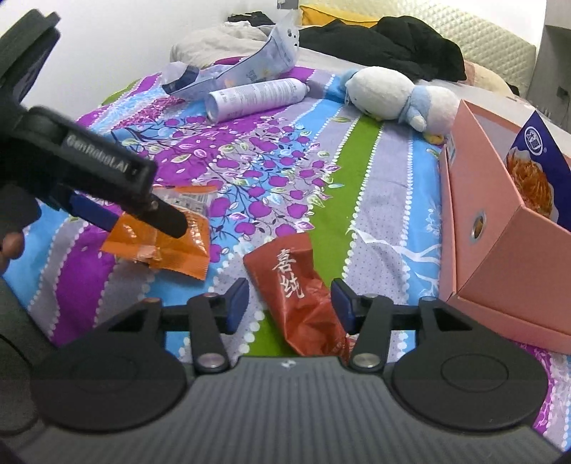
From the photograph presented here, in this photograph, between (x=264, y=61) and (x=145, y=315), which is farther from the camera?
(x=264, y=61)

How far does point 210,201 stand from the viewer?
0.25m

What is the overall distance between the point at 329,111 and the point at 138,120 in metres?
0.37

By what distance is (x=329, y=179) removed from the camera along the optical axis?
1.053ft

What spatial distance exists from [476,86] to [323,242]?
1.15 meters

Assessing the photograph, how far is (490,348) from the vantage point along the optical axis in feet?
0.16

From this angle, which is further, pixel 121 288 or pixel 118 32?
pixel 118 32

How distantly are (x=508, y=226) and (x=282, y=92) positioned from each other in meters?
0.45

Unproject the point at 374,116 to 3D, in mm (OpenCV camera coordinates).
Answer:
(161, -200, 462)

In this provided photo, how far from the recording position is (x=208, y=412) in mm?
39

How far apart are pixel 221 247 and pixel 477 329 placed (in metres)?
0.20

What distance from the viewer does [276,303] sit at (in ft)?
0.56

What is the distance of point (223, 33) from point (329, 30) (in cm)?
38.3

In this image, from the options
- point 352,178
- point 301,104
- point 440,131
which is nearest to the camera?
point 352,178

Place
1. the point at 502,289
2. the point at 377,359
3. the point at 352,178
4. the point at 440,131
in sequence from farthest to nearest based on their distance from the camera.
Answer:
the point at 440,131 > the point at 352,178 > the point at 502,289 > the point at 377,359

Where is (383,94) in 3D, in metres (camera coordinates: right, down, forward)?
(0.164, -0.222, 0.409)

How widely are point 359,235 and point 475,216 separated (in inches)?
4.41

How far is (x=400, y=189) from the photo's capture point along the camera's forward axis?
0.31 meters

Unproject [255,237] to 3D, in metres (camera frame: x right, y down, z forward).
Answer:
(-0.031, 0.014, 0.231)

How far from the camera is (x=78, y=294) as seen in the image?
0.569 ft

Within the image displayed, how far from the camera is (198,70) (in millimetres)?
449

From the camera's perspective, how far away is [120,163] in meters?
0.11
